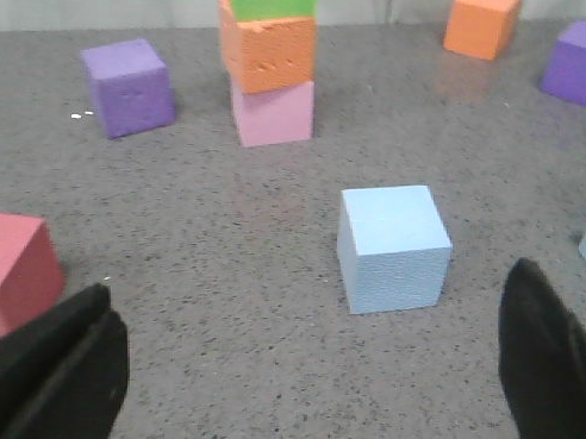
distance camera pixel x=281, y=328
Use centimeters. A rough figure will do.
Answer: 38 cm
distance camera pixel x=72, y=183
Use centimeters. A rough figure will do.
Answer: 48 cm
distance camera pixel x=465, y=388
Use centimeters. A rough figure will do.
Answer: 35 cm
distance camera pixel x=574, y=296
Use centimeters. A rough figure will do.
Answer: 40 cm
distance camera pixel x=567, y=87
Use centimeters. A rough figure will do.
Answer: 57 cm
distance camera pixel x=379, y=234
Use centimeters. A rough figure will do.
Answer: 36 cm
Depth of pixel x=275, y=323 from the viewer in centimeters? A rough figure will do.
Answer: 38 cm
